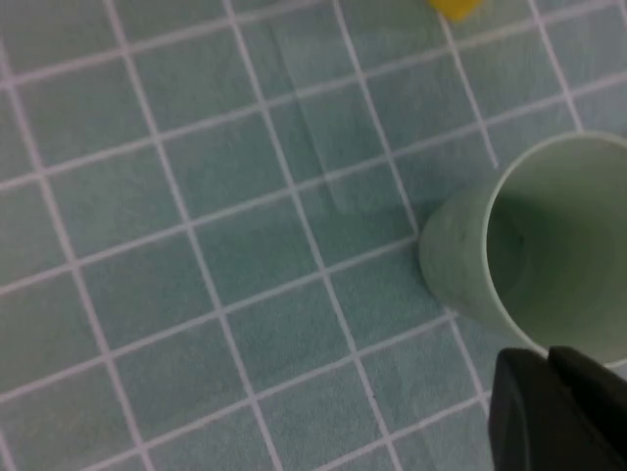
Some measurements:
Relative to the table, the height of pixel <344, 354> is zero centimetres.
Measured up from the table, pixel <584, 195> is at six centimetres.
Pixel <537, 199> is three centimetres above the table.
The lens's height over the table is twenty-six centimetres.
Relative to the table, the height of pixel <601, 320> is seven centimetres.
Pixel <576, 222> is five centimetres above the table.
